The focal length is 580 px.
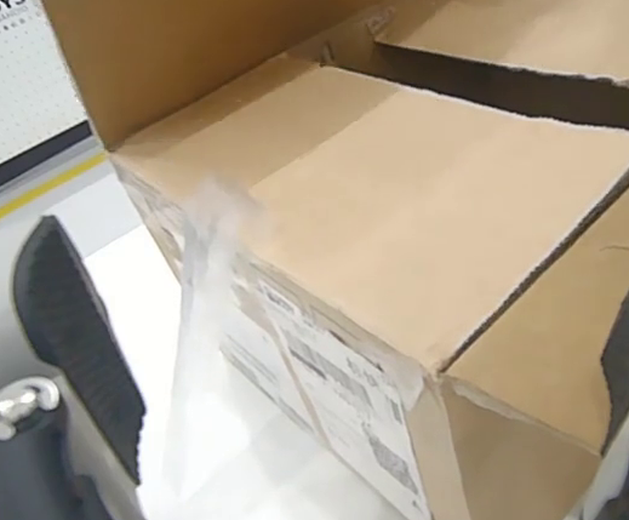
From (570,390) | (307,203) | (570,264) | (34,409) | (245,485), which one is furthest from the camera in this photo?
(245,485)

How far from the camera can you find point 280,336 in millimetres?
236

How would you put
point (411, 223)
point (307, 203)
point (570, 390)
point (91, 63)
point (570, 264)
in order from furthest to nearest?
point (91, 63) → point (307, 203) → point (411, 223) → point (570, 264) → point (570, 390)

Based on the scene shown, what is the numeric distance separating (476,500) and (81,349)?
0.421 feet

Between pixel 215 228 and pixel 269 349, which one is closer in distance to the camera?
pixel 215 228

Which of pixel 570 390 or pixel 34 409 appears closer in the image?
pixel 34 409

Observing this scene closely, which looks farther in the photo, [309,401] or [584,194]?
[309,401]

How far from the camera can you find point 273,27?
12.16 inches

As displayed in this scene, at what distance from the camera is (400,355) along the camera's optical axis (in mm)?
146

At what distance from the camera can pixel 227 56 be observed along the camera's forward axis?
0.301m

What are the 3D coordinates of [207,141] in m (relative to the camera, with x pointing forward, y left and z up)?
(0.271, 0.049, 0.055)

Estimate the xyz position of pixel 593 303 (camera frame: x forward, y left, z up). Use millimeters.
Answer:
(137, -68, -11)

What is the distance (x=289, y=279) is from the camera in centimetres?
18.2

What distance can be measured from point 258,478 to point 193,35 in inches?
9.34

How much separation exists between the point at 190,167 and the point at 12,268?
0.164 metres

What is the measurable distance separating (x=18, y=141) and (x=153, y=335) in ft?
7.057

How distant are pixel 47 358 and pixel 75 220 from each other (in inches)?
78.85

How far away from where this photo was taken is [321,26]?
33.3 cm

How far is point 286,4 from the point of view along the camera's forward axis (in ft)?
0.999

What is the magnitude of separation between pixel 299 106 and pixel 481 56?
0.304 feet

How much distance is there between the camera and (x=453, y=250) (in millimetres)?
163

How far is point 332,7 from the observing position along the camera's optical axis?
1.076ft

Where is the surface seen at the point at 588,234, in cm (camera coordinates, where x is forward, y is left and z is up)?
(15.2, -7.4, 0.7)
